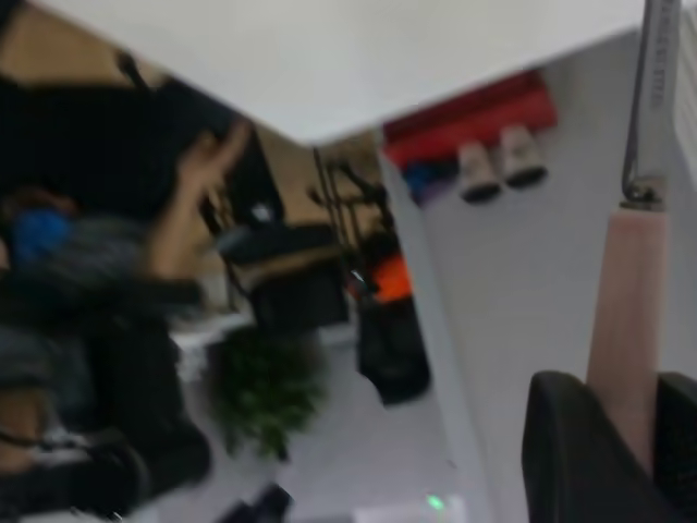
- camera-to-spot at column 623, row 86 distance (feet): 4.9
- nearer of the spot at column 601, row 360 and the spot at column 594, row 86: spot at column 601, row 360
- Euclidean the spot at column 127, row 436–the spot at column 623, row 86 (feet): 4.4
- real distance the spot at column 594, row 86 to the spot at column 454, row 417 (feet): 2.8
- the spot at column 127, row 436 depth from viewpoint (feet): 1.7
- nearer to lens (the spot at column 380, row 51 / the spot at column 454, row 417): spot at column 380, row 51
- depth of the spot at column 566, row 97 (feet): 5.1
